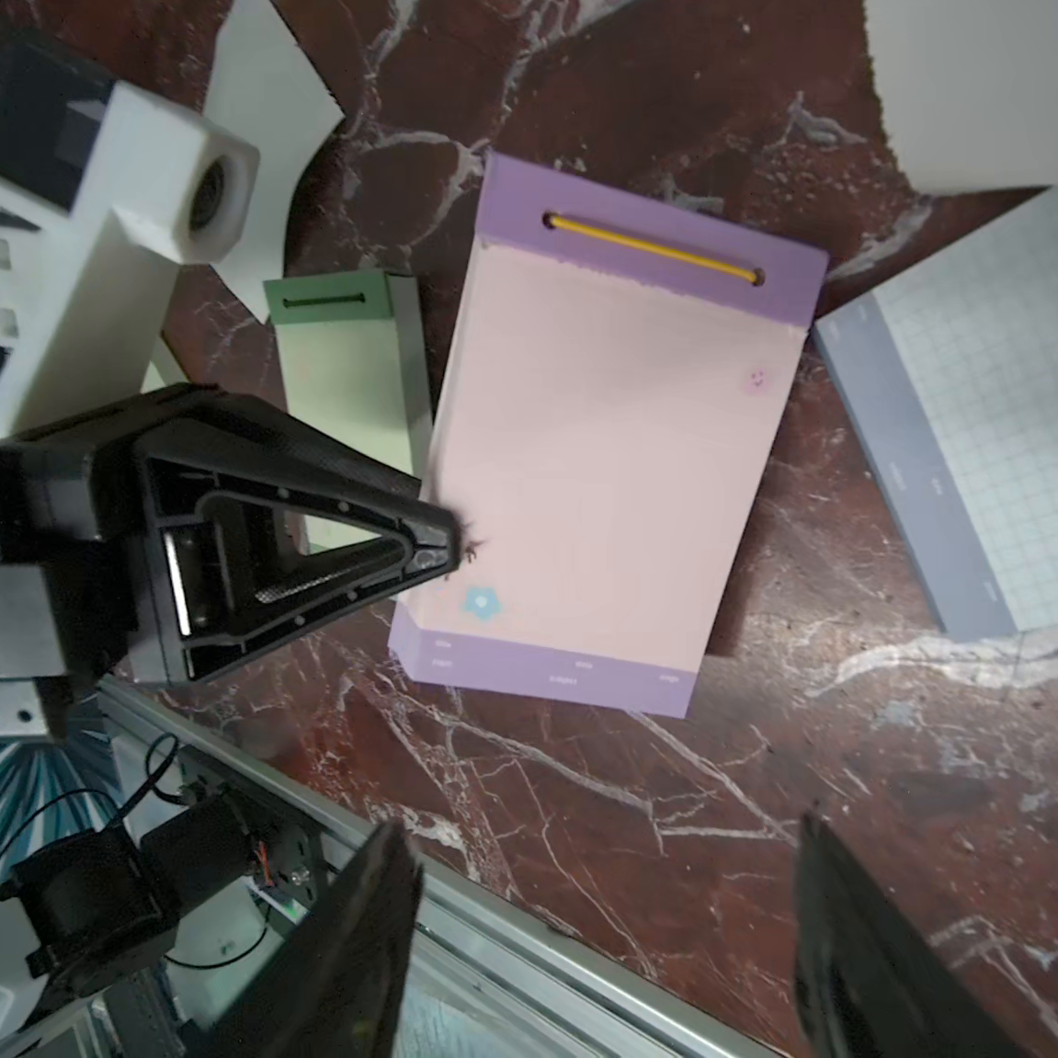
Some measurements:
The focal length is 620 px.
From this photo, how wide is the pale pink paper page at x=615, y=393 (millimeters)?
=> 97
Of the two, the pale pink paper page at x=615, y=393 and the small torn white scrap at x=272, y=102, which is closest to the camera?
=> pale pink paper page
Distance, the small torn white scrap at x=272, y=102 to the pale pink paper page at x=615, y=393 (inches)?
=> 9.5
